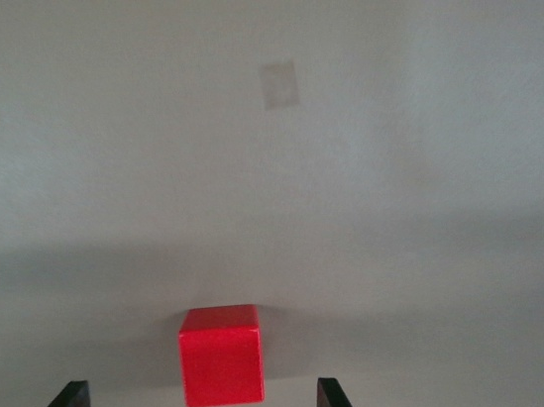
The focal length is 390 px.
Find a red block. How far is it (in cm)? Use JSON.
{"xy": [221, 356], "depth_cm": 22.9}
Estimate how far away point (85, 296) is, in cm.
27.4
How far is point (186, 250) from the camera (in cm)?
27.0
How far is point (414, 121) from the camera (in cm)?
26.0
